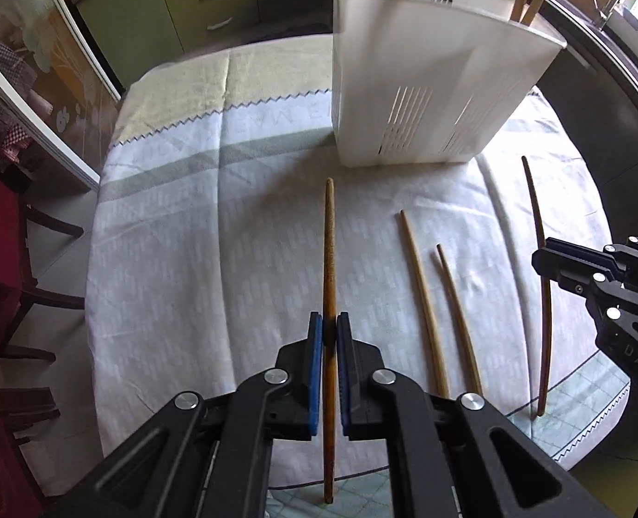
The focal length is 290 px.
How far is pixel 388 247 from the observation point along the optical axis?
0.214 metres

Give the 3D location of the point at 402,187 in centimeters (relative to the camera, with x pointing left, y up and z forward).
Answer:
(-7.0, 6.0, 22.6)

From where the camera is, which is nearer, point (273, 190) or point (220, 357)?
point (220, 357)

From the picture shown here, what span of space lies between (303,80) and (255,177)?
0.432 ft

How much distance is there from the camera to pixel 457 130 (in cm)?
18.2

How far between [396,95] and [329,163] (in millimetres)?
96

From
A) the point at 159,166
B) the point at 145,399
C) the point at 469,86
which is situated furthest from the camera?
the point at 159,166

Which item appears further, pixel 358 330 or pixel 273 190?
pixel 273 190

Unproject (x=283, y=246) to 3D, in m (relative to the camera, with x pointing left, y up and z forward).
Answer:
(0.027, 0.009, 0.214)

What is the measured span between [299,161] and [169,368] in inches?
7.95

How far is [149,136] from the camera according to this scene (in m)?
0.246

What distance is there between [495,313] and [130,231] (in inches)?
12.83

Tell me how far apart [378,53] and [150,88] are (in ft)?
1.028

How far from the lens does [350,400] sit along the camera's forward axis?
74mm

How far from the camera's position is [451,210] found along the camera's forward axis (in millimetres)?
222

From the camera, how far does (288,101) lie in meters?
0.253

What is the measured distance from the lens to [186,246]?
0.215m

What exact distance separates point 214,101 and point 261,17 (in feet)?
5.031

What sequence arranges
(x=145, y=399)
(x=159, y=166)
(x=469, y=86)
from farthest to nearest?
(x=159, y=166) → (x=145, y=399) → (x=469, y=86)

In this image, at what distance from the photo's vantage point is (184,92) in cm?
26.2

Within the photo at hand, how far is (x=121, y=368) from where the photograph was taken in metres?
0.187

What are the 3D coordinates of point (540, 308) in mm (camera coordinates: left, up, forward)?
(-199, -46, 197)
